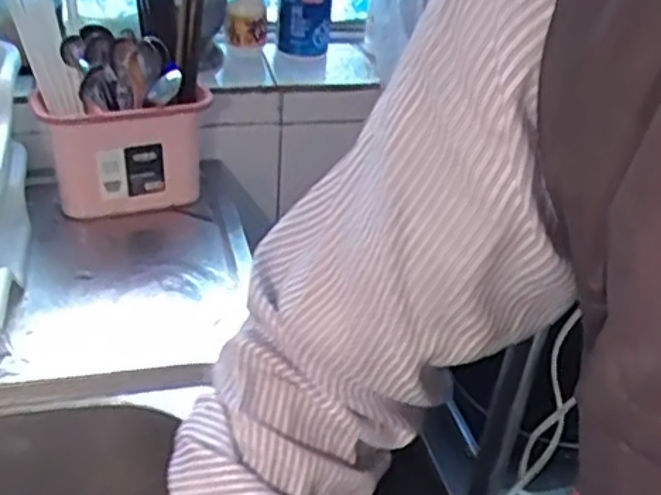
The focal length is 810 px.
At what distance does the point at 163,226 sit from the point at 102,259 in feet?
0.258

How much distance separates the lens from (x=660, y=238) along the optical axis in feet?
0.665

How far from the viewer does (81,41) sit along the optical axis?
904 mm

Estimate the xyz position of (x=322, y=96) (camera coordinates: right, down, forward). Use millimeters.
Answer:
(-10, -197, 1057)

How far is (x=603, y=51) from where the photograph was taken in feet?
0.700

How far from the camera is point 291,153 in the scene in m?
1.073

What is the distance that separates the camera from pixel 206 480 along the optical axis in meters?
0.371

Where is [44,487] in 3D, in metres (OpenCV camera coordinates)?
(-0.264, 0.221, 0.746)

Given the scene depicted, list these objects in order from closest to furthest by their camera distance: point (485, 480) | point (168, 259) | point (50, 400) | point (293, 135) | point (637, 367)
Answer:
point (637, 367), point (50, 400), point (168, 259), point (485, 480), point (293, 135)

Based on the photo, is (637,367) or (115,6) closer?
(637,367)

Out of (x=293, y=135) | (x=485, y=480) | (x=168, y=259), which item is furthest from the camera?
(x=293, y=135)

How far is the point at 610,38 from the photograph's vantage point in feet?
0.691

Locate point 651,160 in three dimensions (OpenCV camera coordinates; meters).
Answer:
(0.082, -0.022, 0.205)

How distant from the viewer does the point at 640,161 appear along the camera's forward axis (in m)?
0.208

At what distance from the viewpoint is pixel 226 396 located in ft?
1.288

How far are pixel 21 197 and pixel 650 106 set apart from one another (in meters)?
0.845

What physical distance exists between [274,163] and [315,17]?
0.654 feet

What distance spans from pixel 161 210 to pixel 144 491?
0.334 metres

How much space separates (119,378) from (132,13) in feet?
1.857

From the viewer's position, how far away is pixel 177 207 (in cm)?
97.9

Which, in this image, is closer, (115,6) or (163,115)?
(163,115)

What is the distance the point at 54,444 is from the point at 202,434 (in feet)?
1.305

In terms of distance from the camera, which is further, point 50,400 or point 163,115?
point 163,115
